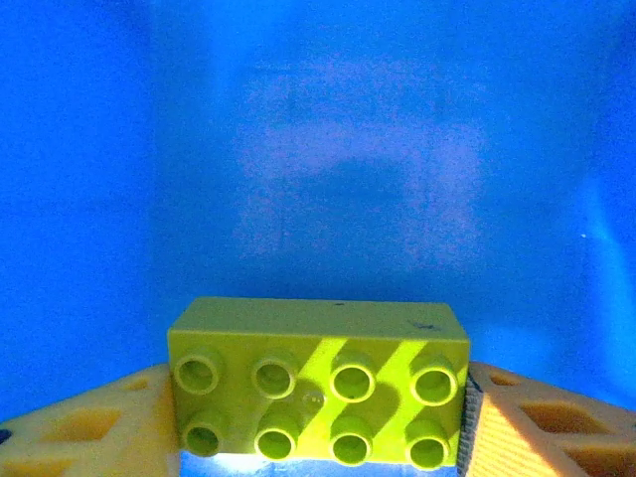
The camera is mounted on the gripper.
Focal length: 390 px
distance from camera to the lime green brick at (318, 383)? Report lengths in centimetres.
8.2

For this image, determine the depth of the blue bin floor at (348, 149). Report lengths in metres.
0.111

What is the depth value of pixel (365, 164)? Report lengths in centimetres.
11.1

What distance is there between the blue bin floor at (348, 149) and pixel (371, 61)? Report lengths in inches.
1.0

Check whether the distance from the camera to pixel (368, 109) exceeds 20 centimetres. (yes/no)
No

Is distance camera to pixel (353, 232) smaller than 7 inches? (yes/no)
Yes

